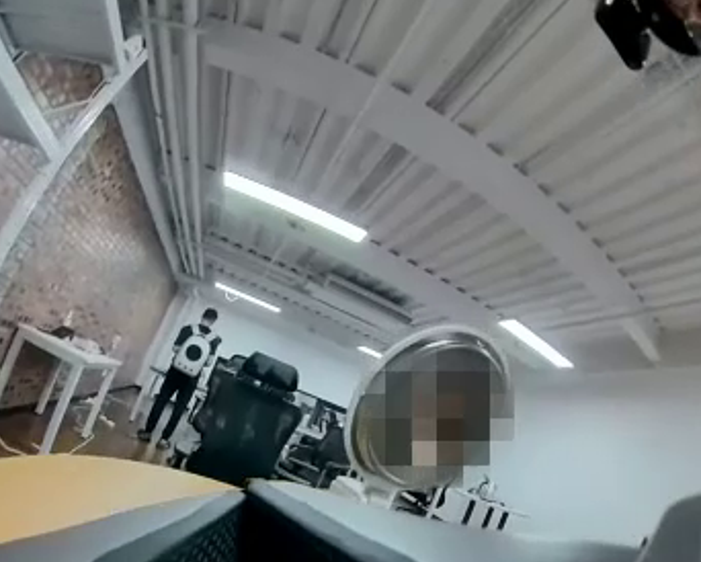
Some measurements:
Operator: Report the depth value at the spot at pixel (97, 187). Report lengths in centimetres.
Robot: Along the camera's viewing axis, the spot at pixel (97, 187) is 166.6 centimetres out.
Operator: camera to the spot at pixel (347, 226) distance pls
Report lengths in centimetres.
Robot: The depth of the spot at pixel (347, 226) is 226.2 centimetres.
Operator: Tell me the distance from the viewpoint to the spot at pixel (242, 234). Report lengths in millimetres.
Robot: The z-distance from the camera to the spot at pixel (242, 234) is 3891 millimetres.
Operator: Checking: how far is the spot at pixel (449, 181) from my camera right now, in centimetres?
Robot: The spot at pixel (449, 181) has a depth from the camera of 241.7 centimetres.
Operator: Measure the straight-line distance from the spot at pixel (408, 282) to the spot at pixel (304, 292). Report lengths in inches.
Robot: In the real scene, the spot at pixel (408, 282) and the spot at pixel (304, 292) are separated by 59.9 inches, point to point.
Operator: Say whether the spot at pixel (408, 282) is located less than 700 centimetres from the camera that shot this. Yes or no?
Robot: Yes
